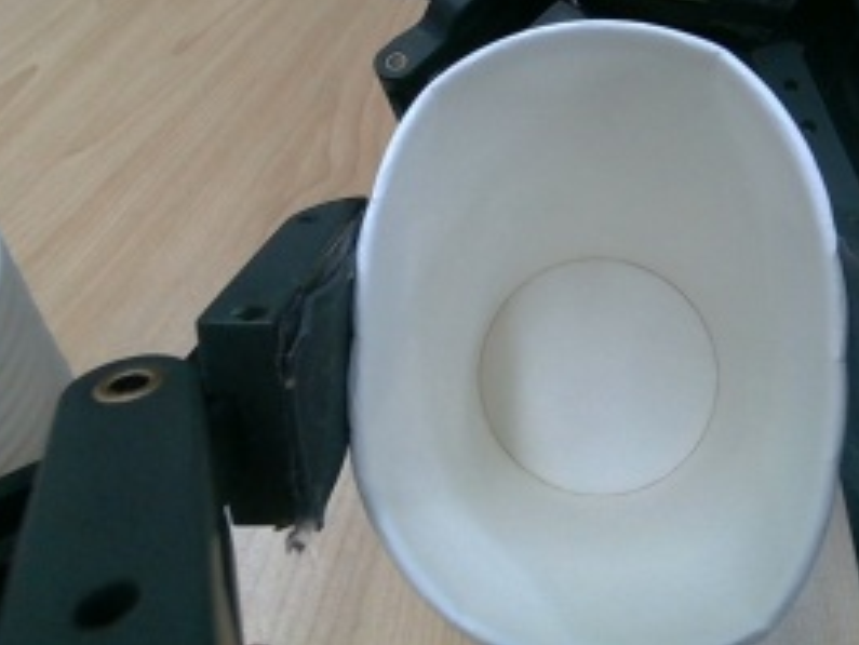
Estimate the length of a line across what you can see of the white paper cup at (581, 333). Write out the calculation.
True size ~ 6.2 cm
Edge pixels: (358, 333), (844, 333)
Apparent size = 844 - 358 = 486 px
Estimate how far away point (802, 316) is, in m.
0.096
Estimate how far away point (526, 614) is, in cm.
8.5
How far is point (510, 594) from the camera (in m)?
0.087
